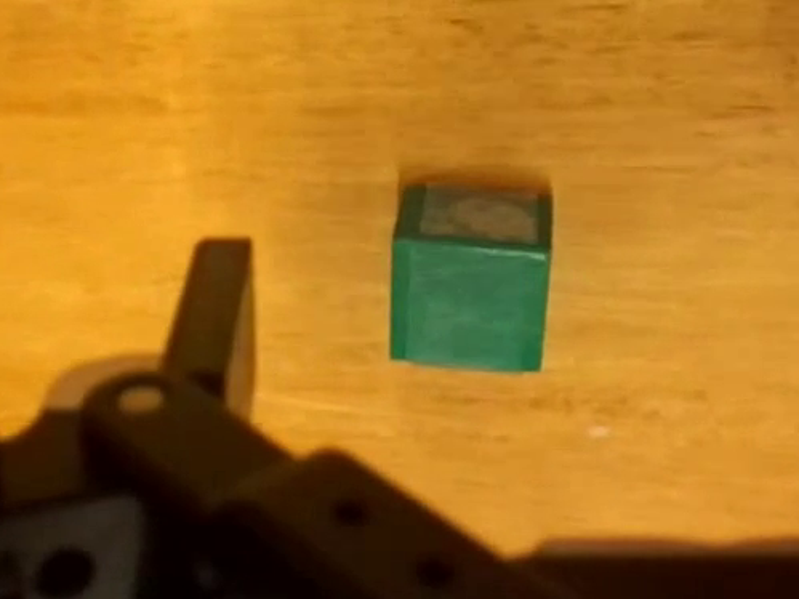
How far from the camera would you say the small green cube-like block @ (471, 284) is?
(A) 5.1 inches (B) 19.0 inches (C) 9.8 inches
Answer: C
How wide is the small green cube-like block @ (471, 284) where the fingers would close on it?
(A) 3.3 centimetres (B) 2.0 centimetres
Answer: A
